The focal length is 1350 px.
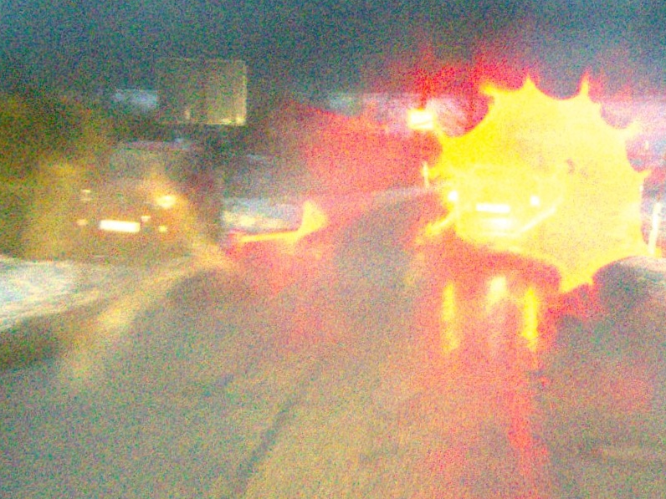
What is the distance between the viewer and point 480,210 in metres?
20.5

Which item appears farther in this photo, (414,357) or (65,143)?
(65,143)

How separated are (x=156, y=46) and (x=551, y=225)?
1048 centimetres

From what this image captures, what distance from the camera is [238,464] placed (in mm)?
6963

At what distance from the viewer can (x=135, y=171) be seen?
19.4 meters

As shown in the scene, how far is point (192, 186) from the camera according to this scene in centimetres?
2012

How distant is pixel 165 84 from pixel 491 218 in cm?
971

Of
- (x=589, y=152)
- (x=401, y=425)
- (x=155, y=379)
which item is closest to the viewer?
(x=401, y=425)

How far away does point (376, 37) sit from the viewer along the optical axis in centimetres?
4878

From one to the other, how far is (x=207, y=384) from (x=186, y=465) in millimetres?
2416

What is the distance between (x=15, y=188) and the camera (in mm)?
17581

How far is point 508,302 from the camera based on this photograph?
20341 millimetres

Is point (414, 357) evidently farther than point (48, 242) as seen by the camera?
No

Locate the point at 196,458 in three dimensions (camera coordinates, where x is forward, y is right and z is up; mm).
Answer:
(6989, -687, -1003)

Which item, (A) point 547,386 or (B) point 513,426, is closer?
(B) point 513,426

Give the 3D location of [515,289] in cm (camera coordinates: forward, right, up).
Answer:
(2045, 278, -59)

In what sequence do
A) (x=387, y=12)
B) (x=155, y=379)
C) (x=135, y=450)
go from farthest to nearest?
1. (x=387, y=12)
2. (x=155, y=379)
3. (x=135, y=450)

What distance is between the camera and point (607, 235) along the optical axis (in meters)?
23.8

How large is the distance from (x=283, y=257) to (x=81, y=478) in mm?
13183

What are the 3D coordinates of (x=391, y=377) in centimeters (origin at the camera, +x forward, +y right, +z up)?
(956, 42, -85)

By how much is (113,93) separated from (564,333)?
12320mm

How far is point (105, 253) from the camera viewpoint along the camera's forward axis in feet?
63.3

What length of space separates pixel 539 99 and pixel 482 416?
66990 mm
